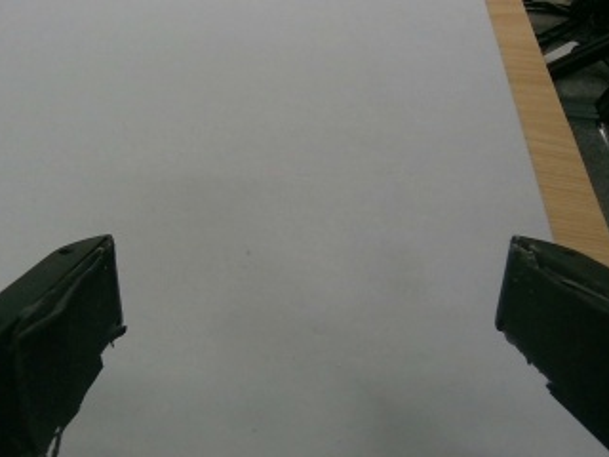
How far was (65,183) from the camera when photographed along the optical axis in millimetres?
164

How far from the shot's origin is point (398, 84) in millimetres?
223

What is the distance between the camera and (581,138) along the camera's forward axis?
1162 millimetres

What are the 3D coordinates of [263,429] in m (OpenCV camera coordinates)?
(-0.012, 0.060, 0.122)

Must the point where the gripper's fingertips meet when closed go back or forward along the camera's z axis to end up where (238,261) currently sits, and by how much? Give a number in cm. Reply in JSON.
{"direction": "forward", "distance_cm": 4.0}

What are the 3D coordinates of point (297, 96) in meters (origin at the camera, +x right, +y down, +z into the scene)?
(-0.004, -0.067, 0.210)

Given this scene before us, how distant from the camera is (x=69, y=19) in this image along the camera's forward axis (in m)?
0.23

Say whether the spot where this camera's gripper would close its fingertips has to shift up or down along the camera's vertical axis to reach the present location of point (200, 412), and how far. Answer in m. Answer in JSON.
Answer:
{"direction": "down", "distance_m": 0.049}

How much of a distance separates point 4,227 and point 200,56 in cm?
13.1

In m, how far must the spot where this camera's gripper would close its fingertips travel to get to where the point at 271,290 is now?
0.04

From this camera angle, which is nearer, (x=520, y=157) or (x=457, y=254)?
(x=457, y=254)

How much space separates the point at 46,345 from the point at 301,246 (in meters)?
0.11

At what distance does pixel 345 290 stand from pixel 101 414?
0.09 meters

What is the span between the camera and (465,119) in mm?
212

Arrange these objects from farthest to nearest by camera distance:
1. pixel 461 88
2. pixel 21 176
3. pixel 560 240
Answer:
pixel 461 88 → pixel 560 240 → pixel 21 176

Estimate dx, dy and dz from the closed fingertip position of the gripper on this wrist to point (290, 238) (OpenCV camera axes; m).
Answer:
(-0.005, -0.002, 0.048)

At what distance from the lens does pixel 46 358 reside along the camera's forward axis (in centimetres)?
5.9

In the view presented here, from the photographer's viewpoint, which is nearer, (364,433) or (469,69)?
(364,433)

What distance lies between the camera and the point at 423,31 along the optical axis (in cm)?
25.5

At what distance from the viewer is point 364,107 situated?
0.21 meters

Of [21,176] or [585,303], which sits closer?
[585,303]

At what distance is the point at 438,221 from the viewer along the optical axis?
0.568 feet

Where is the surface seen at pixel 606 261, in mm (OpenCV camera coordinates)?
(132, 15, 191)

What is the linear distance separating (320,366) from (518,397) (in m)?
0.06

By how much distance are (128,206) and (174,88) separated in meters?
0.08

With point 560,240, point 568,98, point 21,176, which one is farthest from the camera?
point 568,98

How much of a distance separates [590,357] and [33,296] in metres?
0.09
